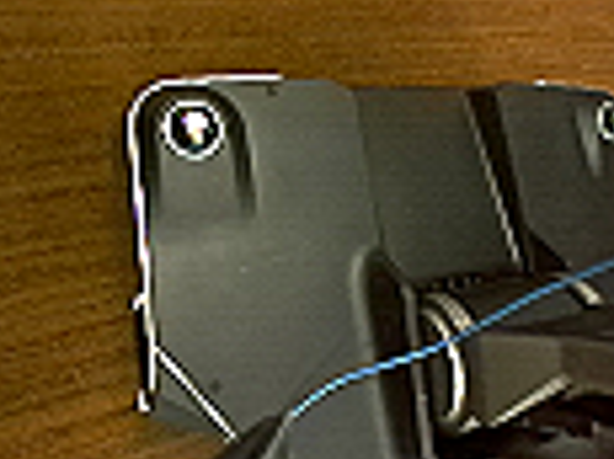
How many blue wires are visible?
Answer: One blue wire.
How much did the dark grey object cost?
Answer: The photo can't show what the dark grey object cost, so I can't tell.
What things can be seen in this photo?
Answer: A dark grey plastic-looking device with round holes and a thin blue wire lies over a brown wood-grain surface.
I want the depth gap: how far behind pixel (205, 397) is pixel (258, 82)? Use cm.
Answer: 6.6 cm
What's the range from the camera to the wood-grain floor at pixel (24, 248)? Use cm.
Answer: 64.5 cm
